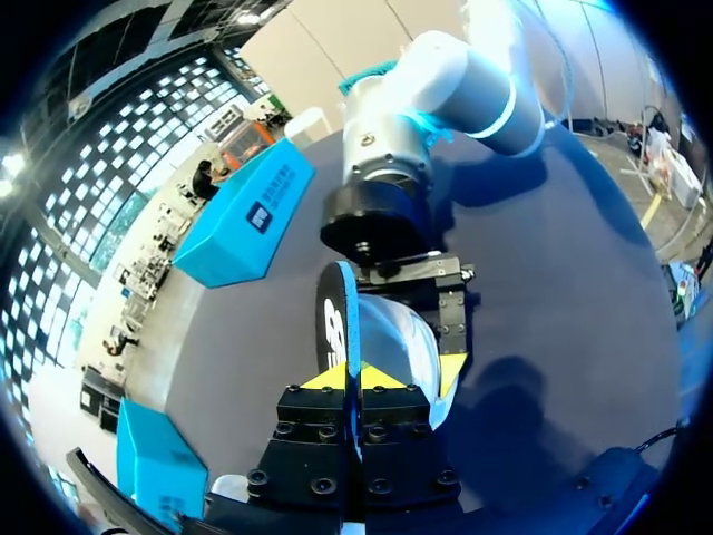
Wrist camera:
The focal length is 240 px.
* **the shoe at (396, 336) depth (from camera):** 134 millimetres
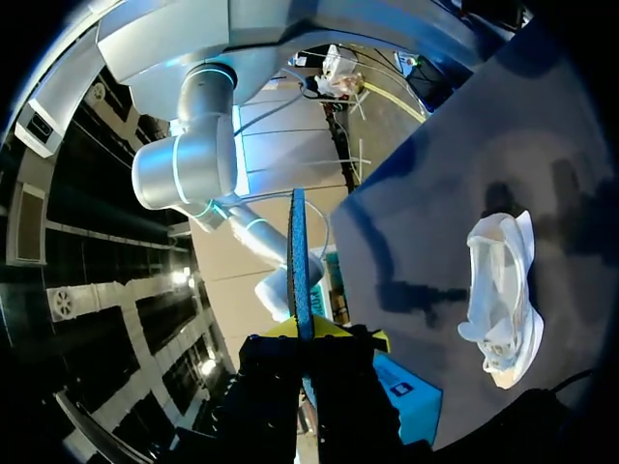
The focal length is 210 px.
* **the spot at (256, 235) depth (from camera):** 546 millimetres
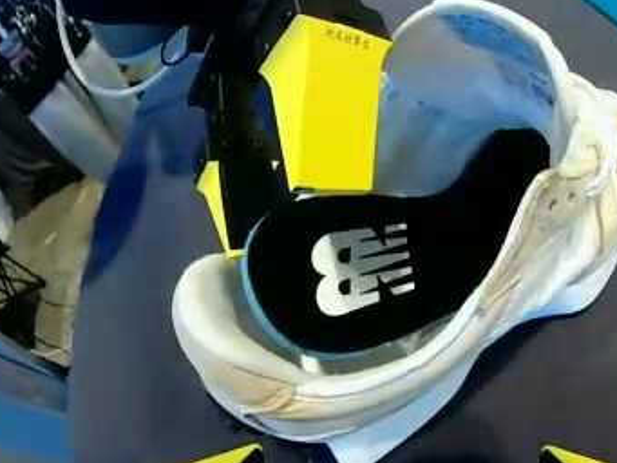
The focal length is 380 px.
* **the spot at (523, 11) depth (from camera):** 369 millimetres
